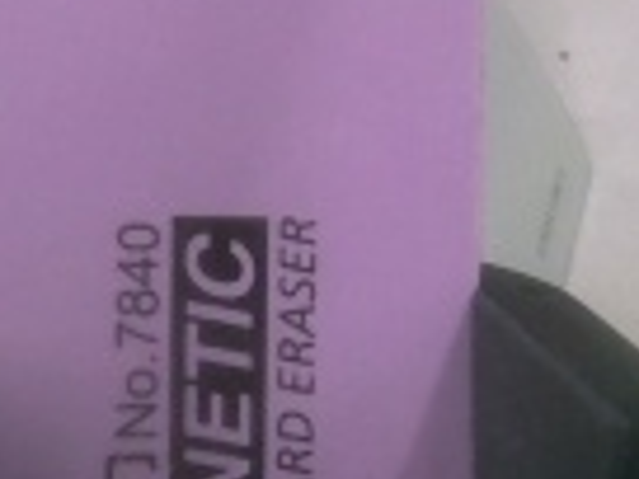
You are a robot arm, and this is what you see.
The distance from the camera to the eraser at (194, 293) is 8 cm.
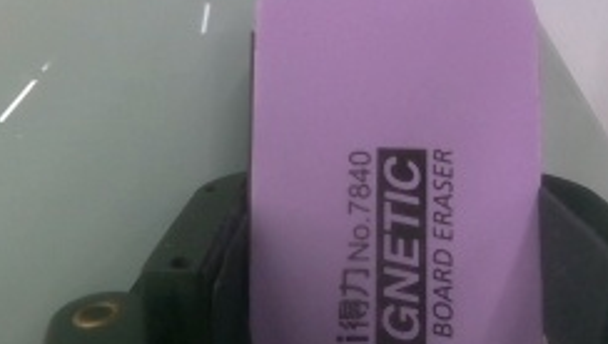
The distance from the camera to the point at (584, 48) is 38 cm.
